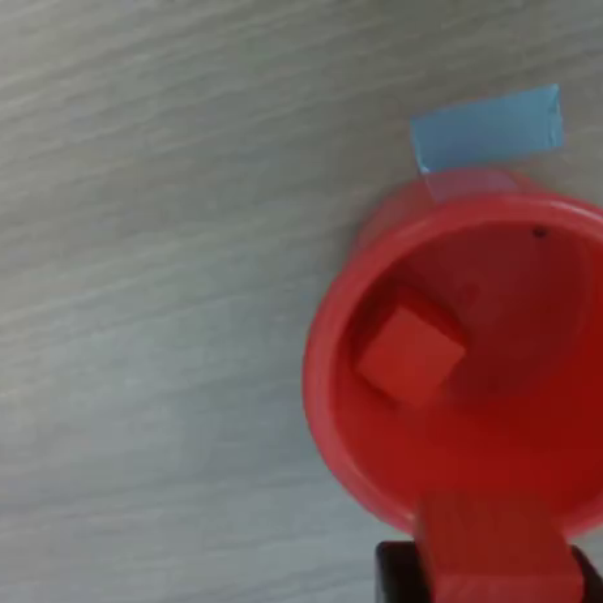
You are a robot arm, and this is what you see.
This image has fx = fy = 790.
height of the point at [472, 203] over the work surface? Measured up from the work surface, the point at [472, 203] is at 73 mm.
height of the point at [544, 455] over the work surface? Measured up from the work surface, the point at [544, 455] is at 47 mm.
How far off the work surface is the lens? The camera is 247 mm above the work surface.
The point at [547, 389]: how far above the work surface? Relative to the work surface, the height of the point at [547, 389] is 17 mm.
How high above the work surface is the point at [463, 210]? Relative to the work surface, the height of the point at [463, 210] is 73 mm.
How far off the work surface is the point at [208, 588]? The point at [208, 588] is 0 mm above the work surface.
